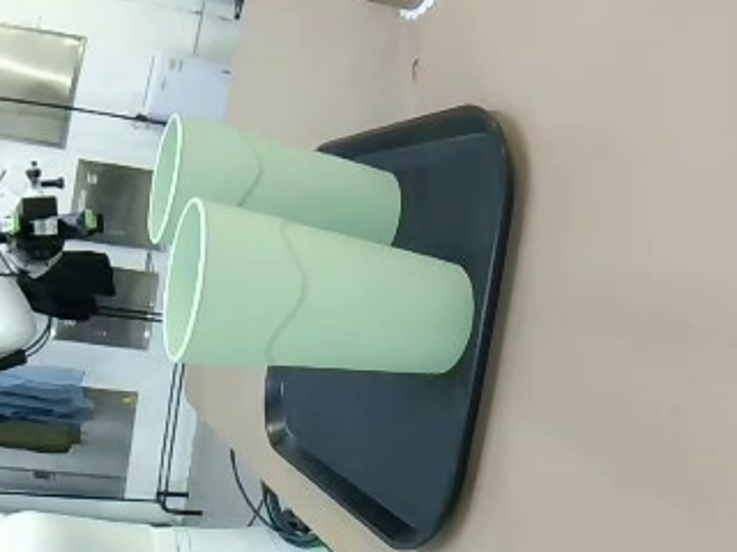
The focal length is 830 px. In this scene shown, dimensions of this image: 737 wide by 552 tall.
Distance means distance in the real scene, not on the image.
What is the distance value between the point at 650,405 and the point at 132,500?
4.238 metres

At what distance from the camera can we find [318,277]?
418 mm

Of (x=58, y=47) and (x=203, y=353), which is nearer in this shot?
(x=203, y=353)

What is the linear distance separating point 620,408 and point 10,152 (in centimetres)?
417.7

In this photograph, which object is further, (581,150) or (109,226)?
(109,226)

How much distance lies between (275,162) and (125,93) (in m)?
3.936

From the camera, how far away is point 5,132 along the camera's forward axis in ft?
13.034

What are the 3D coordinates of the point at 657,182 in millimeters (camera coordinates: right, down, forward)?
(125, -43, 348)

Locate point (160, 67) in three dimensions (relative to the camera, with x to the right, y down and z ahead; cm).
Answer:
(-104.7, -109.9, 414.5)

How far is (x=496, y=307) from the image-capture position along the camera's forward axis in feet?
1.454

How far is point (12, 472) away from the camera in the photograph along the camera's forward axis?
3988 millimetres

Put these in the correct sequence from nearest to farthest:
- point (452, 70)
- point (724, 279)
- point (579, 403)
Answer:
point (724, 279), point (579, 403), point (452, 70)

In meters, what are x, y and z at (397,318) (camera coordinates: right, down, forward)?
(0.015, 0.022, 0.441)

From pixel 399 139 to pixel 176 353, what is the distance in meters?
0.232

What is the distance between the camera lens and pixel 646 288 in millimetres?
344

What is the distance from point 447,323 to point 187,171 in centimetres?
18.0

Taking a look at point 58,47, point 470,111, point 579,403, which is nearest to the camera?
point 579,403

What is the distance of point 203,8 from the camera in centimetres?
430.7

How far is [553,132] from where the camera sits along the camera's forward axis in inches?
16.71

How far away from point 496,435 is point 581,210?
0.125 meters

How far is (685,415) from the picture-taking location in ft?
1.017

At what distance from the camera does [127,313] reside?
4153 mm

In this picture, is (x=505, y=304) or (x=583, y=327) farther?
(x=505, y=304)
